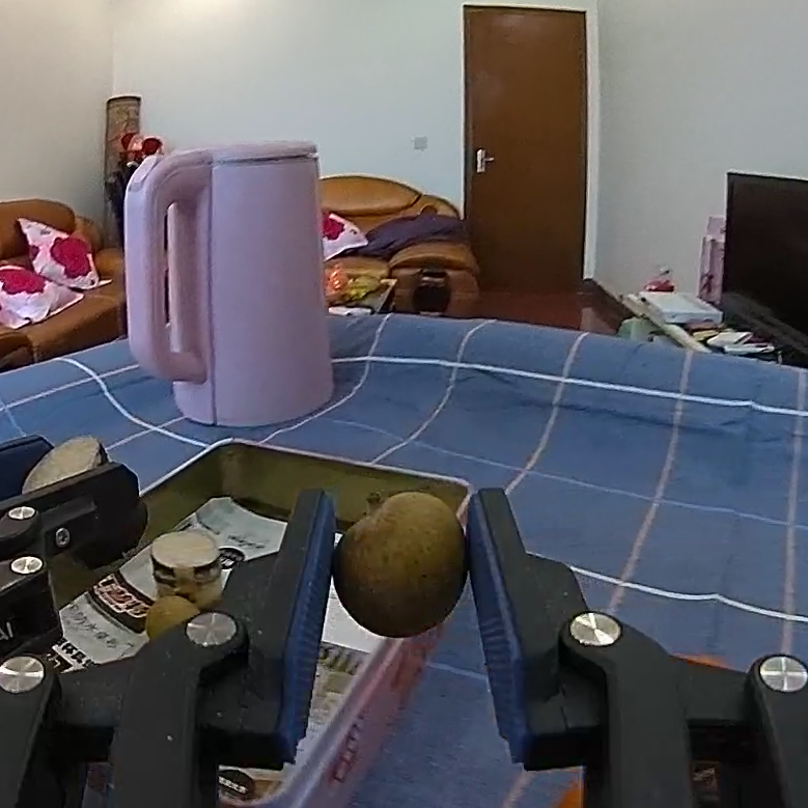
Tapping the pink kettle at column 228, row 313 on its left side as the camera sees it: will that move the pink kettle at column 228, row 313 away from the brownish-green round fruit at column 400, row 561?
no
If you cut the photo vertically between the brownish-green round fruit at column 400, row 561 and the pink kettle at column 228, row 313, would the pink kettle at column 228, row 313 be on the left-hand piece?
yes
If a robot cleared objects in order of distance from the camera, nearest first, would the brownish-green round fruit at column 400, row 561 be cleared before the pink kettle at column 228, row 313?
yes
